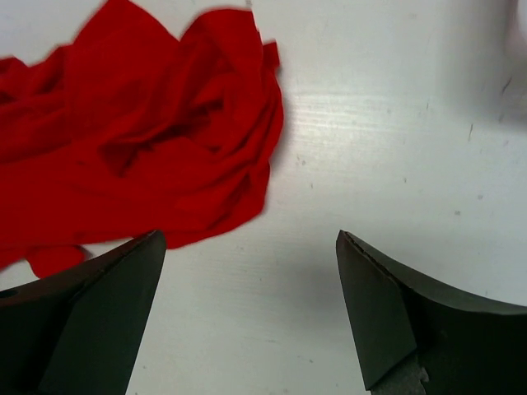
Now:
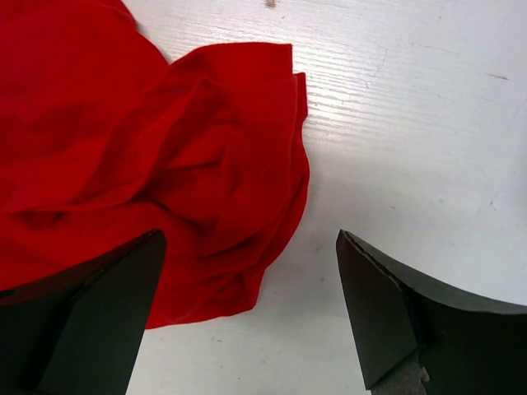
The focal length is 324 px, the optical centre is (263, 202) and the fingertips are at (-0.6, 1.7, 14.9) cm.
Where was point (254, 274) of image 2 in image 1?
[257, 177]
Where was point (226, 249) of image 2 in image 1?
[232, 152]
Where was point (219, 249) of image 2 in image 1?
[227, 152]
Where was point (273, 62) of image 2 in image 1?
[243, 23]
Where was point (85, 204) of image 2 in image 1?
[141, 135]
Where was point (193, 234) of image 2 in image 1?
[211, 155]
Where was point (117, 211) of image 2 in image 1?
[162, 146]
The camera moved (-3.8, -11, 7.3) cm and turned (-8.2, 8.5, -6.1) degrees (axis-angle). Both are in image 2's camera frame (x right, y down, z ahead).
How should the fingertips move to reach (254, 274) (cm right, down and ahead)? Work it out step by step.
In image 1: (257, 177)
Lens distortion: small
Corrected for the turn = (257, 177) rotated by (8.2, -8.5, 6.1) degrees = (213, 126)
Shift in y = 126 − 274 = -148 px
Pixels from centre = 126 − 202 = -76 px
Depth = (focal length × move down − pixels from centre × move ahead) ÷ shift = (324 × (-11) − (-76) × 7.3) ÷ (-148) = (-3564 − (-554.8)) ÷ (-148) = -3009.2 ÷ (-148) = 20.3 cm
Right of the camera = (x − centre x) × depth ÷ focal length = (254 − 263) × 20.3 ÷ 324 = -0.6 cm
Down from the camera = (y − centre y) × depth ÷ focal length = (274 − 202) × 20.3 ÷ 324 = 4.5 cm
Offset = (right, down, depth) − fingertips = (-0.6, 4.5, 20.3) − (-0.6, 1.7, 14.9) = (0.0, 2.8, 5.4) cm
Would the fingertips close on that exact spot? no
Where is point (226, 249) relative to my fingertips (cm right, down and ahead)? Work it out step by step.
In image 1: (232, 152)
Lens distortion: small
Corrected for the turn = (232, 152) rotated by (8.2, -8.5, 6.1) degrees = (189, 95)
Shift in y = 95 − 249 = -154 px
Pixels from centre = 95 − 202 = -107 px
Depth = (focal length × move down − pixels from centre × move ahead) ÷ shift = (324 × (-11) − (-107) × 7.3) ÷ (-154) = (-3564 − (-781.1)) ÷ (-154) = -2782.9 ÷ (-154) = 18.1 cm
Right of the camera = (x − centre x) × depth ÷ focal length = (226 − 263) × 18.1 ÷ 324 = -2.1 cm
Down from the camera = (y − centre y) × depth ÷ focal length = (249 − 202) × 18.1 ÷ 324 = 2.6 cm
Offset = (right, down, depth) − fingertips = (-2.1, 2.6, 18.1) − (-0.6, 1.7, 14.9) = (-1.5, 0.9, 3.2) cm
Would the fingertips close on that exact spot? no
